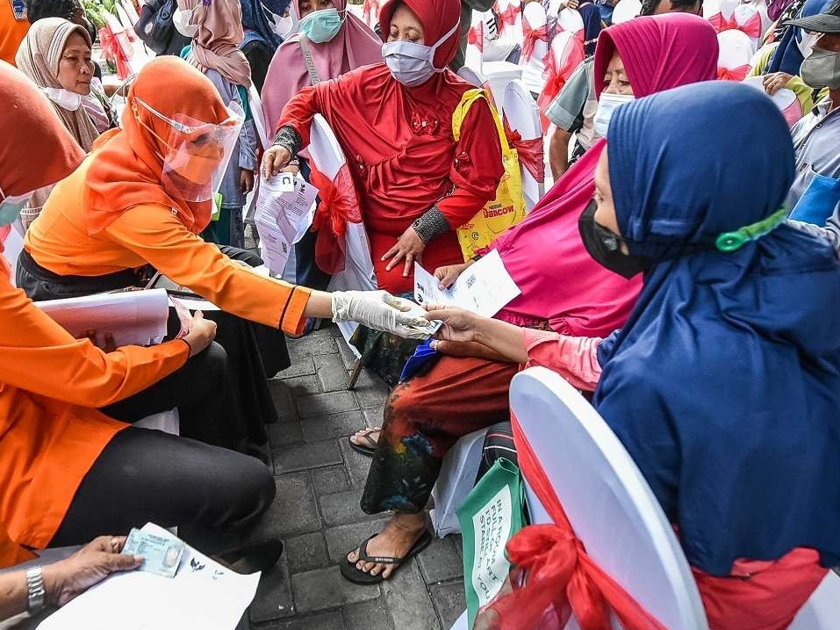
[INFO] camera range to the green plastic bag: 1082 mm.
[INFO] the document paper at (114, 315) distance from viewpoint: 1222 mm.
